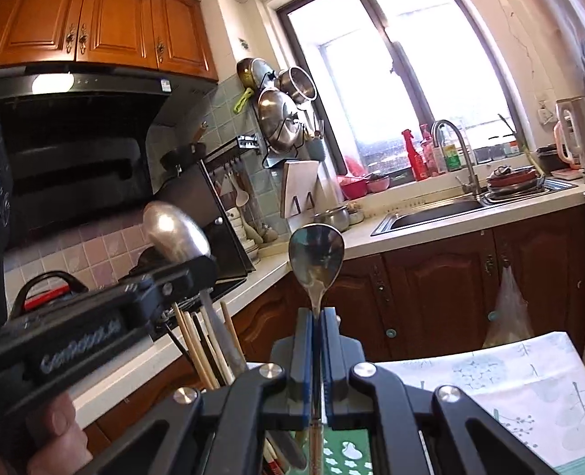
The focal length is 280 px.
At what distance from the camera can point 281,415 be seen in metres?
0.07

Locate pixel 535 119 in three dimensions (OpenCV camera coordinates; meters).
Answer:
(1.371, -0.701, 1.017)

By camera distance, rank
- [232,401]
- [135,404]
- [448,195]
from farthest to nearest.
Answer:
1. [448,195]
2. [135,404]
3. [232,401]

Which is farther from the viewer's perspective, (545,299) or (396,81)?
(396,81)

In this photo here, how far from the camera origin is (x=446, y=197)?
4.275 feet

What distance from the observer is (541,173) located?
3.045 ft

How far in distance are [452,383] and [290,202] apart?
1040mm

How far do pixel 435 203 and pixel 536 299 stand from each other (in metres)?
0.71

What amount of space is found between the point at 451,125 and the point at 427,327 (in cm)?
96.5

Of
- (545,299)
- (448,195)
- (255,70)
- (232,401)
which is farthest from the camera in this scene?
(448,195)

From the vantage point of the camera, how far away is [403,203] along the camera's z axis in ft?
4.68

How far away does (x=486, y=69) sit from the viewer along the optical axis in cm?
117.1

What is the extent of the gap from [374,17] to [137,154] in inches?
65.15

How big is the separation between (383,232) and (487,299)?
473mm

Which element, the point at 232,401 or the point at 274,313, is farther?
the point at 274,313

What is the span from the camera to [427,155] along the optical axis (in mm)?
1391

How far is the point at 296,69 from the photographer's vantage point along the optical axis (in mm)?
1312

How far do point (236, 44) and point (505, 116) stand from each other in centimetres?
158.4

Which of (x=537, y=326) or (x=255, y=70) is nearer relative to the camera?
(x=537, y=326)

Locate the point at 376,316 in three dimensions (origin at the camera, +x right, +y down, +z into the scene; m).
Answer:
(0.318, 0.303, 1.000)

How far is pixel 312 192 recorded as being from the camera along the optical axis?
4.713 feet

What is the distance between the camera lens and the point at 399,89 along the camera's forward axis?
1459 mm

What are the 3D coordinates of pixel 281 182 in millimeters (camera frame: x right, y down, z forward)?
(-51, -247, 1231)
